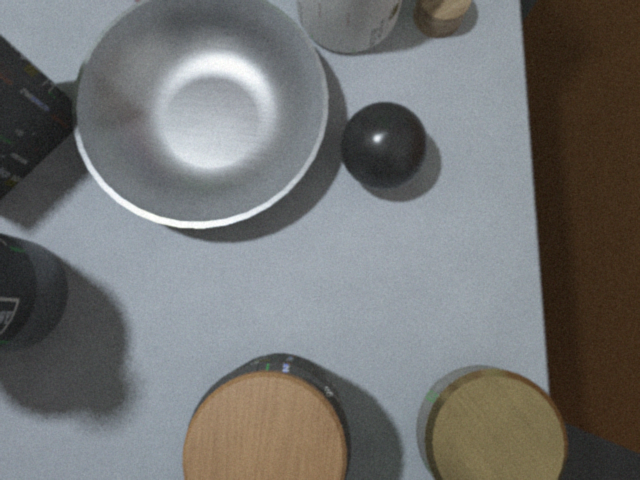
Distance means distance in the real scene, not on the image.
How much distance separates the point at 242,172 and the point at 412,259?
5.17 inches

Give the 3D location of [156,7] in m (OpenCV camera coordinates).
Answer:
(-0.109, -0.155, 0.347)

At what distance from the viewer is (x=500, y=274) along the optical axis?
0.35 meters

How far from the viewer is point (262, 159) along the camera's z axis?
0.36 metres

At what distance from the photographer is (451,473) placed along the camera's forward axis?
0.991 feet

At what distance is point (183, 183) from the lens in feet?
1.17

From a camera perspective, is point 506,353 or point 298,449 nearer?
point 298,449

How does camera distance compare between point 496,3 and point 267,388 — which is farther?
point 496,3

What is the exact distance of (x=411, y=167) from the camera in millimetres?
321

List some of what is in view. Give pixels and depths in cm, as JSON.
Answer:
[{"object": "bowl", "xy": [200, 109], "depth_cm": 36.7}]

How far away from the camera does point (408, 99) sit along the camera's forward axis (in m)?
0.37

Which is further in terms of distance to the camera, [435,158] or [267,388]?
[435,158]

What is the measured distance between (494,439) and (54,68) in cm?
38.6

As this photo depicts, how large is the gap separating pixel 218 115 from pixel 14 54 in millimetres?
127

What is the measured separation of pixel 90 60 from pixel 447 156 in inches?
9.71

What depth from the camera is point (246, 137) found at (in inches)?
14.35

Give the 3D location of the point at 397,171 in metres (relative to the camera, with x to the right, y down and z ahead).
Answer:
(0.047, -0.042, 0.318)

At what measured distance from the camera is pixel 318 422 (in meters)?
0.24
